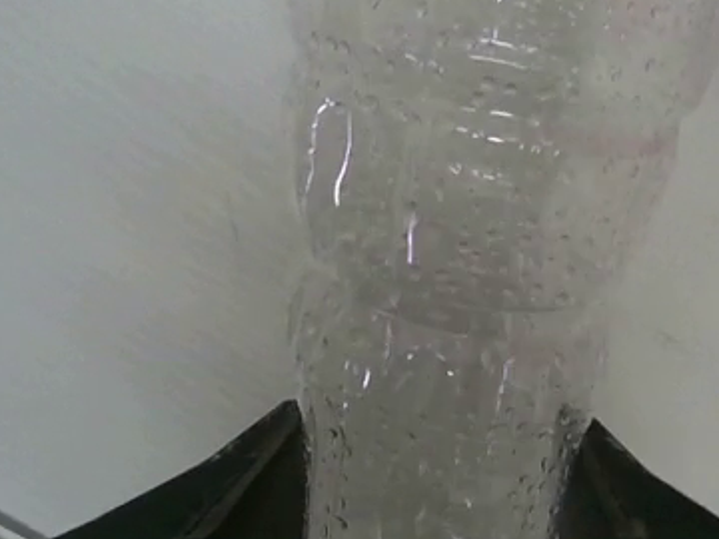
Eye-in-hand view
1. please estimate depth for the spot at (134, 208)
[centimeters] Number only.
21
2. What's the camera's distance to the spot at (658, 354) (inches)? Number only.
8
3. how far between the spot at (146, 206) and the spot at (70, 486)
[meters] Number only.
0.09
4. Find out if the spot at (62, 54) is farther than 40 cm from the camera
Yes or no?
No.
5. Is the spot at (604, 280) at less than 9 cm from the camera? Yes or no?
No.
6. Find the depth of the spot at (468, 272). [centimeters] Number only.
17
